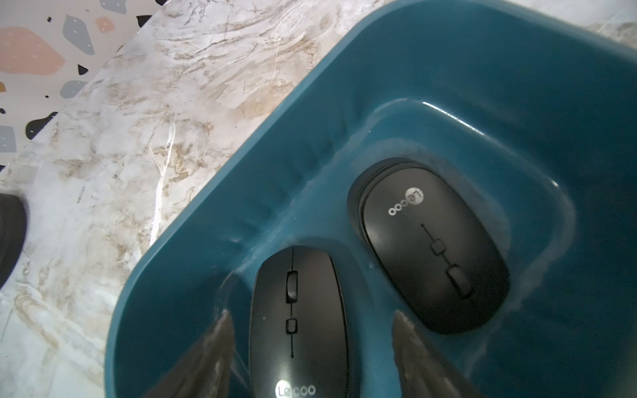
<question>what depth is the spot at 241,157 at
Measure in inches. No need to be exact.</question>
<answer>approx. 4 inches</answer>
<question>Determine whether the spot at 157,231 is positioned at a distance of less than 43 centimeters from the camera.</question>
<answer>yes</answer>
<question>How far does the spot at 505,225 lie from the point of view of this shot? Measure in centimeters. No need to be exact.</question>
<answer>approx. 13 centimeters</answer>
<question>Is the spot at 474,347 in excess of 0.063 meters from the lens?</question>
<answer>yes</answer>
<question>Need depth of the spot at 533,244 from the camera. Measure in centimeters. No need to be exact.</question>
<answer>approx. 13 centimeters</answer>
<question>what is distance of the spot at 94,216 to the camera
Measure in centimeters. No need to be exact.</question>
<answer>approx. 21 centimeters</answer>
